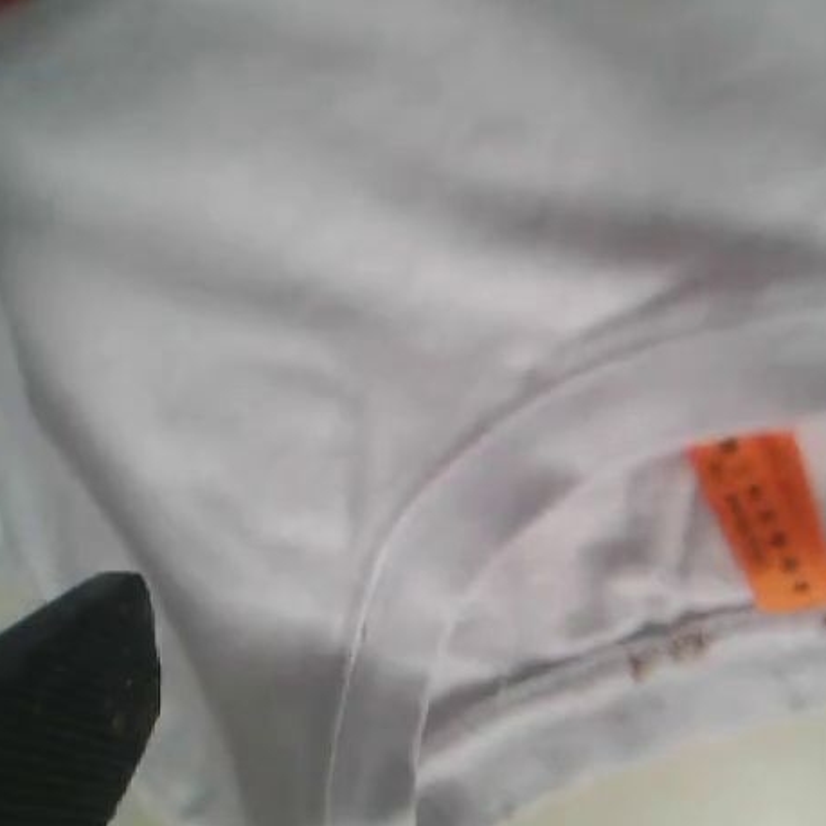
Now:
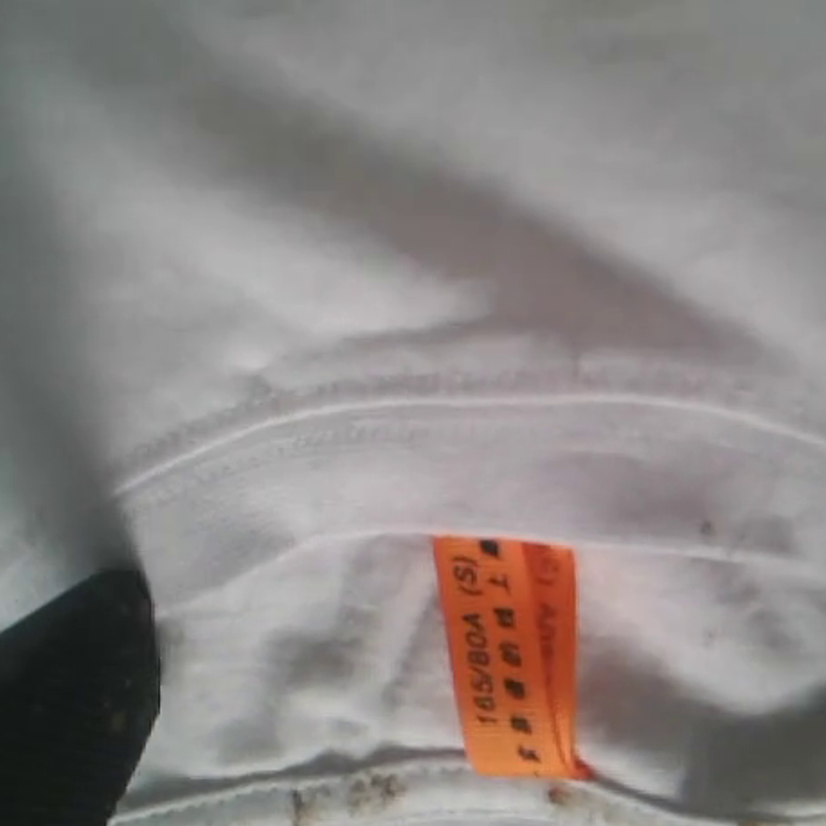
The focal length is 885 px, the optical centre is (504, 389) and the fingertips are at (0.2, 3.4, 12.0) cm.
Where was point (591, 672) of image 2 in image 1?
out of view
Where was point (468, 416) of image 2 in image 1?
[688, 356]
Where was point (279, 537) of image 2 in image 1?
[573, 475]
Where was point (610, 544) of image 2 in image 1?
[820, 419]
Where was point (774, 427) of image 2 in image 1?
out of view
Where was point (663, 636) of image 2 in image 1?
out of view
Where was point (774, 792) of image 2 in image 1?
out of view
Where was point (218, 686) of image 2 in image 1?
[554, 589]
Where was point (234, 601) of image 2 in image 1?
[552, 527]
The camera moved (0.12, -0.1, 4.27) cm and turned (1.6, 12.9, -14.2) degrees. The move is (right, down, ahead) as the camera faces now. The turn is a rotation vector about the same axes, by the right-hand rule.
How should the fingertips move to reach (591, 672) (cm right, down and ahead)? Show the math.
Same point in image 1: out of view, so can't triangulate
Depth by eye ≈ 11.5 cm
Right of the camera = (x - centre x) * depth / focal length = (591 - 504) * 11.5 / 885 = 1.1 cm
Down from the camera = (y - centre y) * depth / focal length = (672 - 389) * 11.5 / 885 = 3.7 cm
Offset = (right, down, depth) - fingertips = (1.1, 3.7, 11.5) - (0.2, 3.4, 12.0) = (0.9, 0.3, -0.5) cm
Would closing now pinch that exact spot? yes
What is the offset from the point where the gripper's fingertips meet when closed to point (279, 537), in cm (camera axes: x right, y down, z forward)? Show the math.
Same point in image 1: (573, 475)
Lens distortion: small
With the camera's turn undone = (573, 475) rotated by (-1.6, -12.9, 14.2) degrees = (348, 491)
Parallax in x = 348 - 279 = 69 px
Pixels from centre = 348 - 504 = -156 px
Depth = (focal length * move right - pixels from centre * move ahead) / parallax = (885 * 0.12 - (-156) * 4.27) / 69 = (106.2 - (-666.12)) / 69 = 772.32 / 69 = 11.2 cm
Right of the camera = (x - centre x) * depth / focal length = (279 - 504) * 11.2 / 885 = -2.8 cm
Down from the camera = (y - centre y) * depth / focal length = (537 - 389) * 11.2 / 885 = 1.9 cm
Offset = (right, down, depth) - fingertips = (-2.8, 1.9, 11.2) - (0.2, 3.4, 12.0) = (-3.0, -1.5, -0.8) cm
Would closing now pinch that exact spot? maybe
